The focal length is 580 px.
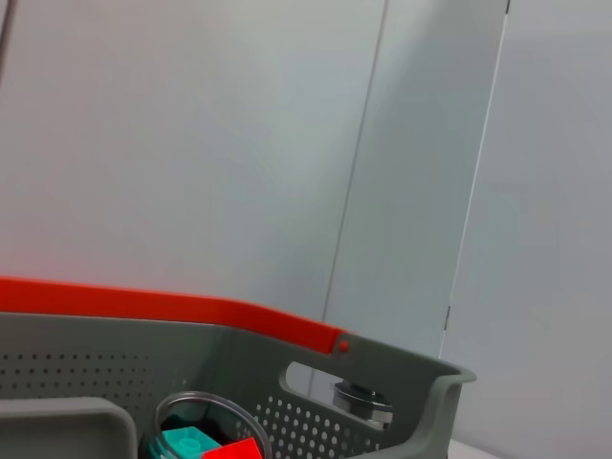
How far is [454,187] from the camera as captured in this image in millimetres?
944

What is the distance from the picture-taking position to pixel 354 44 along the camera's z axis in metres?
0.67

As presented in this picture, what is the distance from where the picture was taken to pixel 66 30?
414 millimetres

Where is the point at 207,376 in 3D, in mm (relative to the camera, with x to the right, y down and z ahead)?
(-82, 128, 522)

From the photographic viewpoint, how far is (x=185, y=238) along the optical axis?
52.0cm

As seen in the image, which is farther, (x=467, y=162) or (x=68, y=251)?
(x=467, y=162)

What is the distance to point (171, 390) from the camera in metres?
0.50

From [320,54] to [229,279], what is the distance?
261 mm

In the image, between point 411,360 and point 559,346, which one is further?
point 559,346

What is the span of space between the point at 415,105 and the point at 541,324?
0.40 m

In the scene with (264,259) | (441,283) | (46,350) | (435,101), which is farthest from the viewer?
(441,283)

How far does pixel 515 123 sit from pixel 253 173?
0.59 m

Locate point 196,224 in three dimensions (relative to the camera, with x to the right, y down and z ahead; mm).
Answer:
(-94, -8, 527)

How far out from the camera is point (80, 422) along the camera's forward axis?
0.560ft

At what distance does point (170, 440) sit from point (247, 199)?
269mm

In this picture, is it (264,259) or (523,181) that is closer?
(264,259)

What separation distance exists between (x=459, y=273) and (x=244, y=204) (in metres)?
0.55

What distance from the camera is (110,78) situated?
17.50 inches

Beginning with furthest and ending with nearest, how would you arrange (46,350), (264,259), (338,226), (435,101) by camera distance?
(435,101), (338,226), (264,259), (46,350)

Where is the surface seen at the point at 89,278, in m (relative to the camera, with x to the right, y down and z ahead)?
(-0.163, 0.035, 0.452)

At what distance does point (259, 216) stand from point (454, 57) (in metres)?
0.46

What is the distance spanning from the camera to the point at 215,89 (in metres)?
0.52

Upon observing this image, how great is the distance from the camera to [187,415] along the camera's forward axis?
0.38 metres
